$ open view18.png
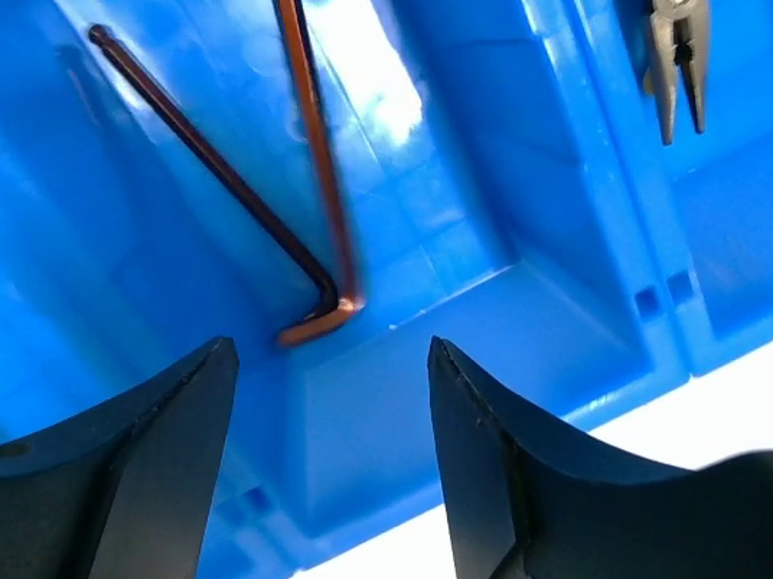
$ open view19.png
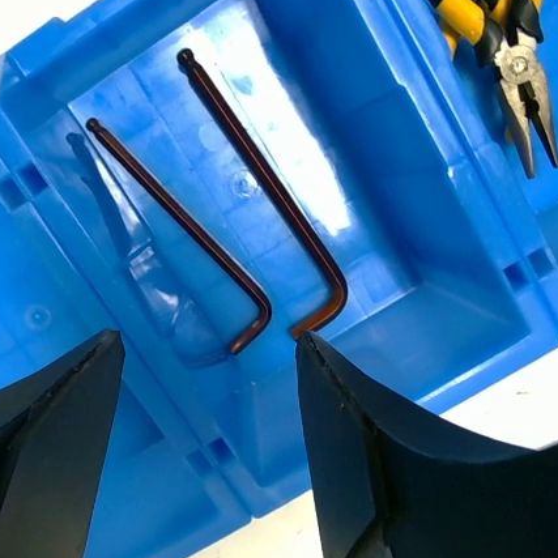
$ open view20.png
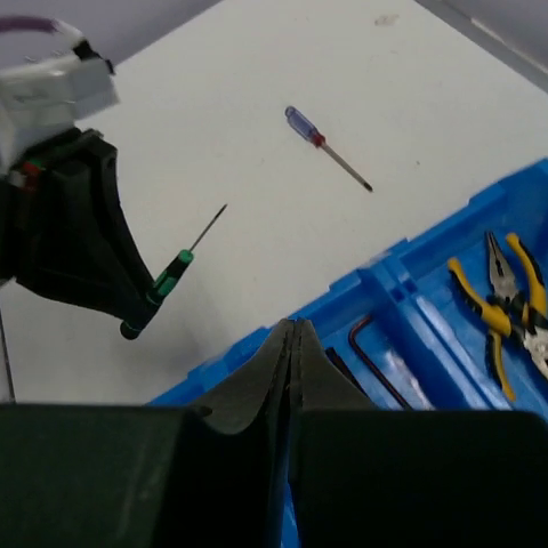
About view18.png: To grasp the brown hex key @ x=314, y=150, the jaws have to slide left.
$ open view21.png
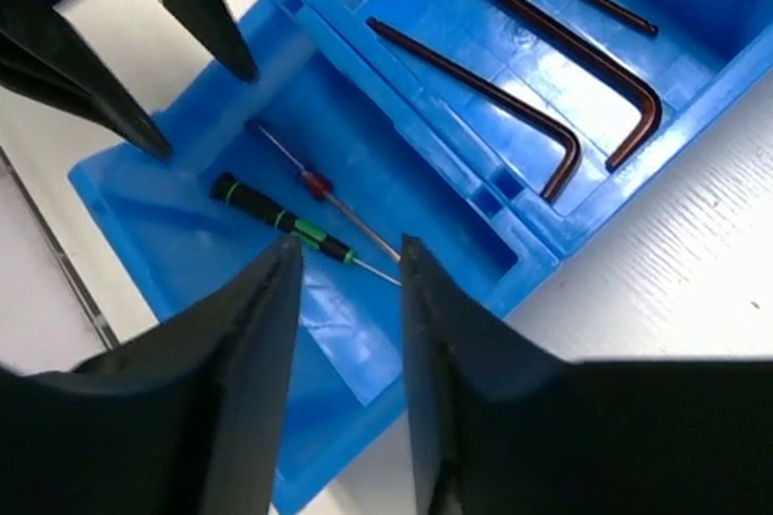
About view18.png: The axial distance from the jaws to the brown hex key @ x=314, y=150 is 12.5 cm.
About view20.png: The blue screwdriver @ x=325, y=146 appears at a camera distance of 54.8 cm.
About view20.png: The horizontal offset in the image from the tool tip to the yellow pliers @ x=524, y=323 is 18.5 cm right.
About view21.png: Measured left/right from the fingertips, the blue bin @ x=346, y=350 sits 1.2 cm left.
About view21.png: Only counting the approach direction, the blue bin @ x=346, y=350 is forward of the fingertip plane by 7.6 cm.
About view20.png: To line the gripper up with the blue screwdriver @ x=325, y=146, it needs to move 1.6 cm right.
